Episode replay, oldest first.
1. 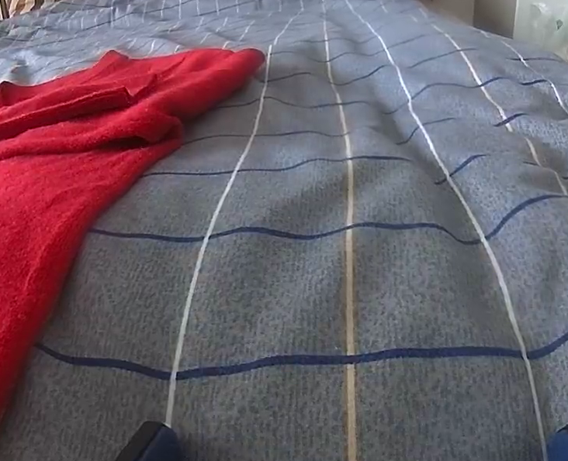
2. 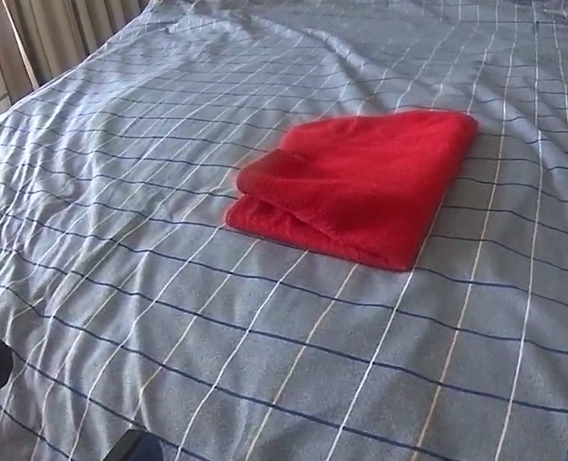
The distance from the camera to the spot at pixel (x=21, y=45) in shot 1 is 95.9 cm.
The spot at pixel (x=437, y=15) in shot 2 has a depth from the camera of 105.0 cm.
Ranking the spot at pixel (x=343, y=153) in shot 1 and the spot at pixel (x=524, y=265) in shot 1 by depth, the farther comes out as the spot at pixel (x=343, y=153) in shot 1.
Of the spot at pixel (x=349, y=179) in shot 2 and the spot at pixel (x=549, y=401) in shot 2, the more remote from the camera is the spot at pixel (x=349, y=179) in shot 2.
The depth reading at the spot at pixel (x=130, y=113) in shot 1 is 24.7 cm.
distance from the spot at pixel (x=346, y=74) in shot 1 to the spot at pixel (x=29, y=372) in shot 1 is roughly 28.1 cm
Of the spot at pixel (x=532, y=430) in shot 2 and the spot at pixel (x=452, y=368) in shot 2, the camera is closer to the spot at pixel (x=532, y=430) in shot 2.
